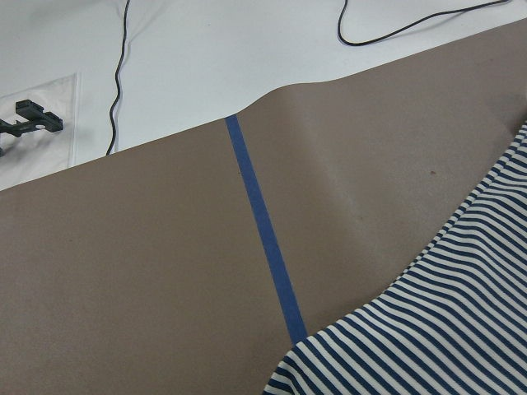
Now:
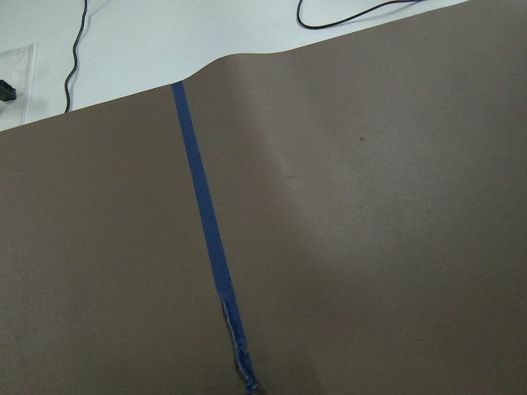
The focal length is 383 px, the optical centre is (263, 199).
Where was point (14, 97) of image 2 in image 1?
[61, 128]
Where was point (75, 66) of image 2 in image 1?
[118, 94]
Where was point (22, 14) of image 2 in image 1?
[64, 43]
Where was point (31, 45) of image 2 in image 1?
[75, 74]
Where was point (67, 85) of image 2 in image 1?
[112, 114]
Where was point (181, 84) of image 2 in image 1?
[235, 117]
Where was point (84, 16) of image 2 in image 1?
[124, 43]
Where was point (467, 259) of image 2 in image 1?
out of view
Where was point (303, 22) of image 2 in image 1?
[345, 39]
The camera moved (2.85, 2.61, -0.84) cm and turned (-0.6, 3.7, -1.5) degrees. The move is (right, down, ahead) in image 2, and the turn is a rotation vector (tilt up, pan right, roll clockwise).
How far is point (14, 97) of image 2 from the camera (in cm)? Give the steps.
Same point in image 1: (61, 128)
Lens distortion: small
Corrected for the turn = (61, 128) rotated by (0.6, -3.7, 1.5) degrees = (30, 115)
Parallax in y = 115 - 97 = 18 px
Pixels from centre = 115 - 199 = -84 px
Depth = (focal length * move down - pixels from centre * move ahead) / parallax = (383 * 2.61 - (-84) * (-0.84)) / 18 = (999.63 - 70.56) / 18 = 929.07 / 18 = 51.6 cm
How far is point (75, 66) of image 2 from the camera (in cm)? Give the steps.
Same point in image 1: (118, 94)
Lens distortion: small
Corrected for the turn = (118, 94) rotated by (0.6, -3.7, 1.5) degrees = (91, 83)
Parallax in y = 83 - 66 = 17 px
Pixels from centre = 83 - 199 = -116 px
Depth = (focal length * move down - pixels from centre * move ahead) / parallax = (383 * 2.61 - (-116) * (-0.84)) / 17 = (999.63 - 97.44) / 17 = 902.19 / 17 = 53.1 cm
